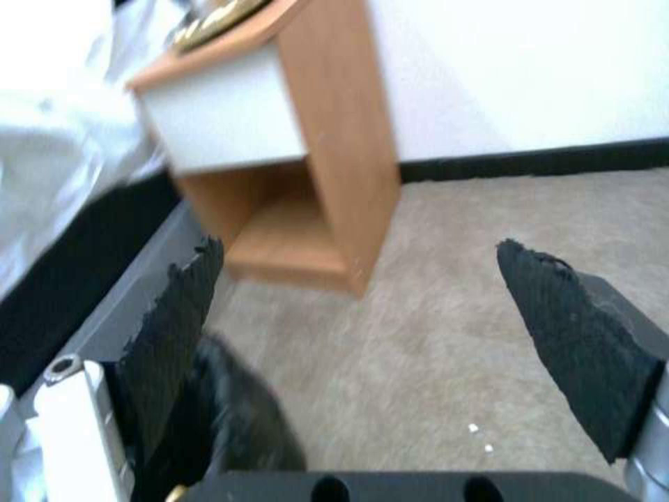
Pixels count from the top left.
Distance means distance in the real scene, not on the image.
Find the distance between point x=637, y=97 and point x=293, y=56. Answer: Looks like 62.4 centimeters.
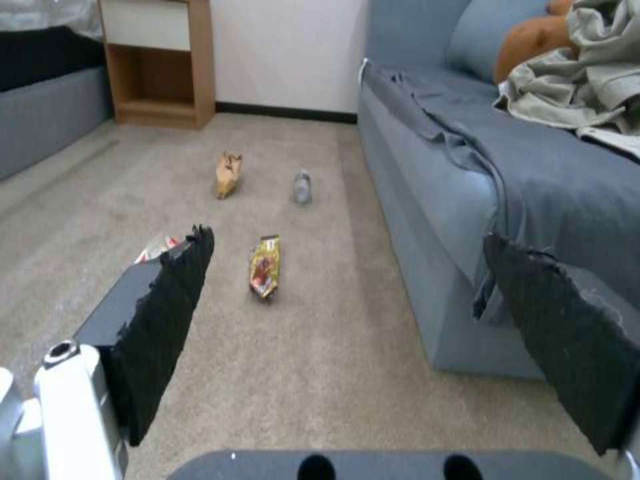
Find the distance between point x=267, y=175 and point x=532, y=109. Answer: Looks like 84.7 centimeters.
